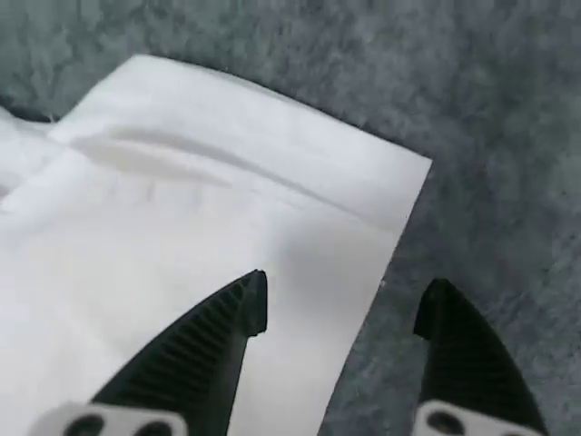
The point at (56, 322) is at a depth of 145 mm.
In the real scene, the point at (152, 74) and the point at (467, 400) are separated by 126 mm, point to point.
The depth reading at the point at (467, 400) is 79 mm.
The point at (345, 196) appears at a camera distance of 152 mm.
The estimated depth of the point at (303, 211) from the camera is 151 mm.
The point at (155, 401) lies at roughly 81 mm from the camera.
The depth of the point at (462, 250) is 165 mm.
